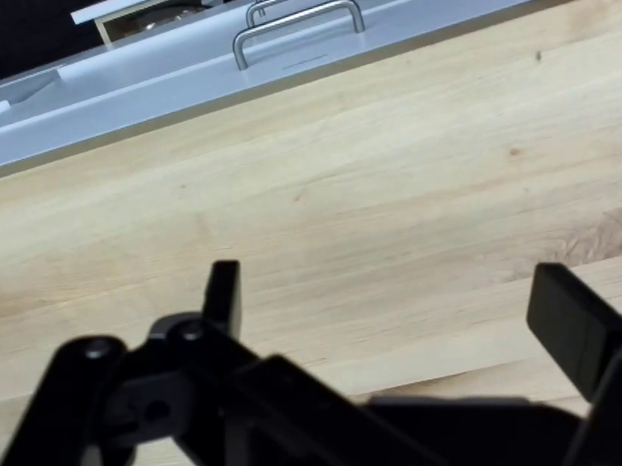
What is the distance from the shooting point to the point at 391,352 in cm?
46.0

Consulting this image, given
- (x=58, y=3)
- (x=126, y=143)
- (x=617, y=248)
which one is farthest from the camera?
(x=58, y=3)

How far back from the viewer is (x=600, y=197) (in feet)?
1.280

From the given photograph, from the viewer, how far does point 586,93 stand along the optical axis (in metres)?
0.351

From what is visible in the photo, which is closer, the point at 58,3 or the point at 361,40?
the point at 361,40

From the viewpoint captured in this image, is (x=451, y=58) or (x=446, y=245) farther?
(x=446, y=245)

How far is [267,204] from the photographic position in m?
0.384

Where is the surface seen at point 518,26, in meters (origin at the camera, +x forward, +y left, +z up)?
(0.328, -0.125, 0.124)

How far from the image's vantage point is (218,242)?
0.399 m

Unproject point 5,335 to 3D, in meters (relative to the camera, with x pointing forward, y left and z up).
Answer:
(0.437, 0.253, -0.086)

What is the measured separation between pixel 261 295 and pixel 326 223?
0.268 ft

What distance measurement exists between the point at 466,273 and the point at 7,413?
424 millimetres

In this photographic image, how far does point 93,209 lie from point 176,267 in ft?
0.244

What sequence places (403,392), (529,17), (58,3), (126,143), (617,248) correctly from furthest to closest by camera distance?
(58,3)
(403,392)
(617,248)
(126,143)
(529,17)

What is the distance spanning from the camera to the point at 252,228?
393 millimetres

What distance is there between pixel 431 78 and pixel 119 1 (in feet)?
2.407

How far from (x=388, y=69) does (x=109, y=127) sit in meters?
0.198

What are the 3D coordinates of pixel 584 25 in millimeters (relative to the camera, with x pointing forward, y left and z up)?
(329, -163, 125)

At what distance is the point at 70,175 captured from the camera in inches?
14.43

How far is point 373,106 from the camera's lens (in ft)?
1.148

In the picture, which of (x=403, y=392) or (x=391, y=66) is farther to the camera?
(x=403, y=392)

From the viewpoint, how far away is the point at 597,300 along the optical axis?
0.444 feet

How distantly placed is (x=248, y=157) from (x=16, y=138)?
0.244 metres
